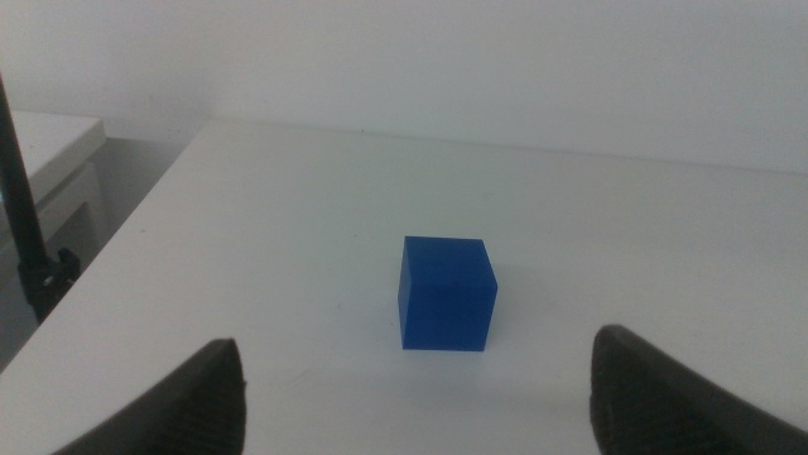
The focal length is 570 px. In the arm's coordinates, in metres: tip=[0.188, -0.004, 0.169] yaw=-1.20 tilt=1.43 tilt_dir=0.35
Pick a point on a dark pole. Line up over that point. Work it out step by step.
Dark pole: at (48, 276)
Where the gripper would land: below the image
Error right in the image ~ -0.270 m
Error up in the image ~ 0.296 m
Image right, in the arm's axes = (cos(yaw), sin(yaw)) = (cos(-1.20), sin(-1.20)) = (0.362, -0.932)
Image up, in the arm's axes = (-sin(yaw), cos(yaw)) = (0.932, 0.362)
Move = error right * image right + error up * image up = -0.270 * (0.362, -0.932) + 0.296 * (0.932, 0.362) = (0.178, 0.359) m
Target = tip + move = (0.188, -0.004) + (0.178, 0.359) = (0.366, 0.355) m
Length of the move = sqrt(0.178**2 + 0.359**2) = 0.401 m
Lined up before the move (within 0.02 m)? 0.401 >= 0.02, so no
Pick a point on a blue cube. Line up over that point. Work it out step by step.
Blue cube: at (447, 288)
Where the gripper would land: below the image
Error right in the image ~ 0.029 m
Error up in the image ~ 0.169 m
Image right, in the arm's axes = (cos(yaw), sin(yaw)) = (cos(-1.20), sin(-1.20)) = (0.362, -0.932)
Image up, in the arm's axes = (-sin(yaw), cos(yaw)) = (0.932, 0.362)
Move = error right * image right + error up * image up = 0.029 * (0.362, -0.932) + 0.169 * (0.932, 0.362) = (0.168, 0.034) m
Target = tip + move = (0.188, -0.004) + (0.168, 0.034) = (0.356, 0.030) m
Length of the move = sqrt(0.168**2 + 0.034**2) = 0.171 m
Lined up before the move (within 0.02 m)? 0.171 >= 0.02, so no
